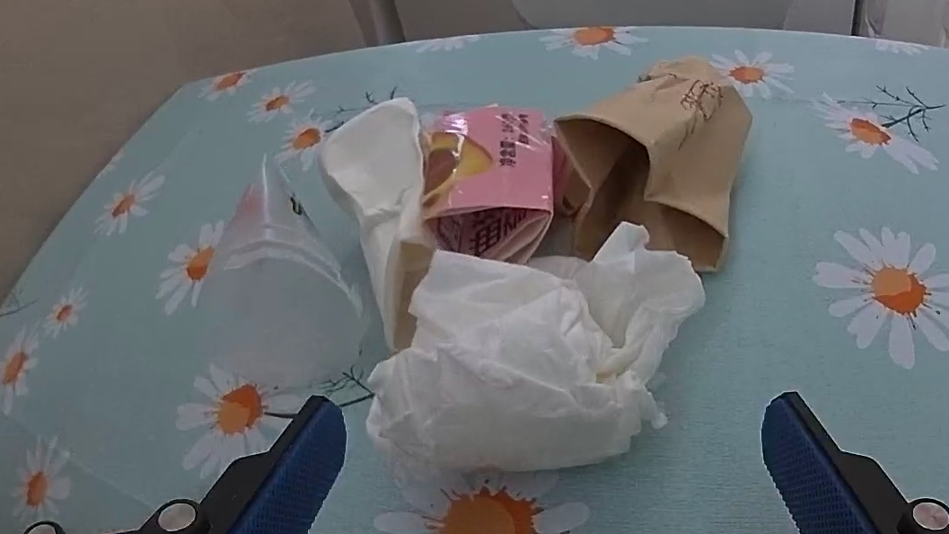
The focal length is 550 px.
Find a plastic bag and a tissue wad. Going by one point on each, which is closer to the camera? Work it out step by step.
Plastic bag: pixel (290, 322), depth ~ 16.3 cm
Tissue wad: pixel (530, 366), depth ~ 11.6 cm
Compare the depths: 11.6 < 16.3
Answer: tissue wad
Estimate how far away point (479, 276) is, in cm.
13.4
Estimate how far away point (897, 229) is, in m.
0.189
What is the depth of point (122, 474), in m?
0.160
